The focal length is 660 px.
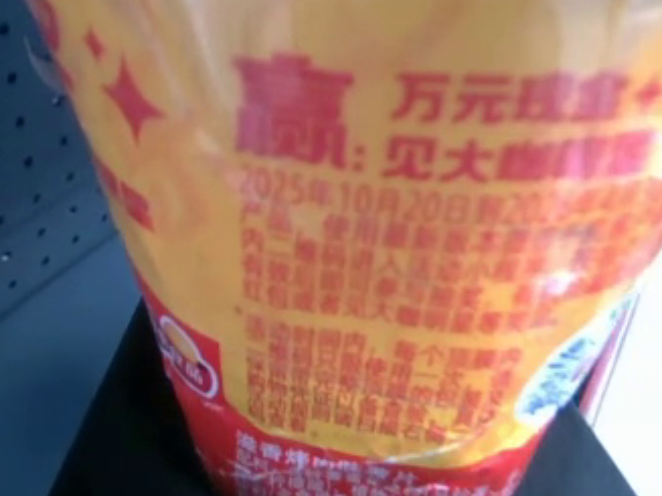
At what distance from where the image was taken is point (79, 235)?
0.397m

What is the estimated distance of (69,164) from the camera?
359 mm

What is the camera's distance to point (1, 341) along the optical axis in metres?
0.356

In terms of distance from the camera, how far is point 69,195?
1.215ft
